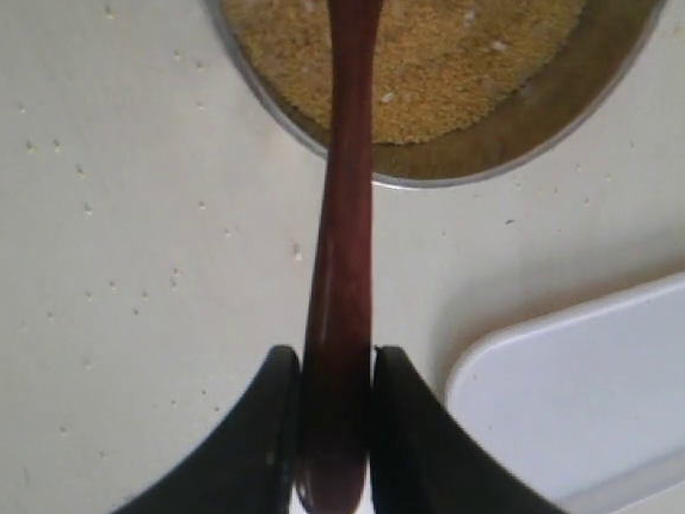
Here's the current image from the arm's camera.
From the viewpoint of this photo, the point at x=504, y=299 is 0.301 m away.
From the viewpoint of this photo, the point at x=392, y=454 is 0.088 m away.
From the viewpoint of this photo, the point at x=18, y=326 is 0.214 m away.
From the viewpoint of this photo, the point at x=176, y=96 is 0.196 m away.
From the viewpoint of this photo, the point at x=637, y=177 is 0.296 m away.
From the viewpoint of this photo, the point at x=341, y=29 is 0.118 m away.
